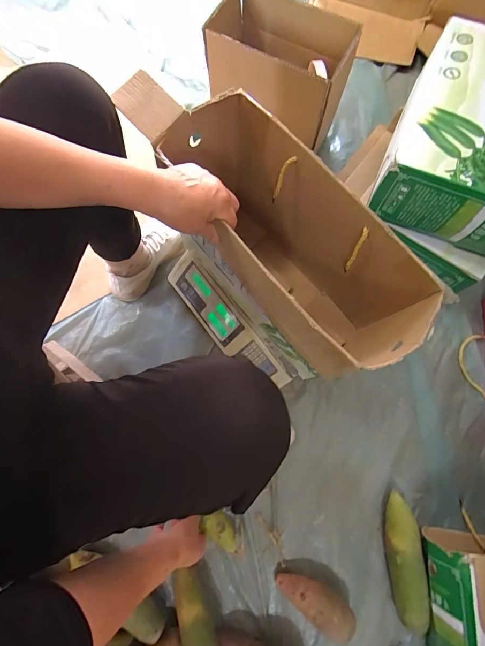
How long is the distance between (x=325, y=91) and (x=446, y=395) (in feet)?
2.111

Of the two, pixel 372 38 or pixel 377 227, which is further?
pixel 372 38

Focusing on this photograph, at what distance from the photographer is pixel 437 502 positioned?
66.1 cm

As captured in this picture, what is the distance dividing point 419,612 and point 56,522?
626 mm

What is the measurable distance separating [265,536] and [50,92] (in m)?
0.750

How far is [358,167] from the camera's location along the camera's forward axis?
2.727 ft

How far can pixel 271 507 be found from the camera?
643 millimetres

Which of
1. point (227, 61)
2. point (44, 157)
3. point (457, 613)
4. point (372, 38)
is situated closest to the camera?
point (44, 157)

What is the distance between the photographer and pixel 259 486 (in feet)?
0.921

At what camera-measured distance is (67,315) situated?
0.717 meters

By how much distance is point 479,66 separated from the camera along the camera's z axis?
537mm

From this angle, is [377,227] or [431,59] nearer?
[377,227]

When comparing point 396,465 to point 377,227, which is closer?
point 377,227

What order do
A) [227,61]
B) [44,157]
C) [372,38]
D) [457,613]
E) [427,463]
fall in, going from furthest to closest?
1. [372,38]
2. [427,463]
3. [227,61]
4. [457,613]
5. [44,157]

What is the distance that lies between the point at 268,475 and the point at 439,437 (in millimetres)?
557

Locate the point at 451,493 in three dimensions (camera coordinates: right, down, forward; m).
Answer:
(0.407, 0.332, 0.660)

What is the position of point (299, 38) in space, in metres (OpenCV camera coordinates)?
(0.115, -0.583, 0.642)

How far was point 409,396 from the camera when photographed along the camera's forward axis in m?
0.698

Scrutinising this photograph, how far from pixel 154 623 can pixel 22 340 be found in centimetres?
52.1

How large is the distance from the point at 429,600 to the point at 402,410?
314mm

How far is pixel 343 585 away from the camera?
596mm

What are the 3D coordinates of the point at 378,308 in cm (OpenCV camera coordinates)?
(20.8, -2.5, 50.3)

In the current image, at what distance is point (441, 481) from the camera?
2.179 ft
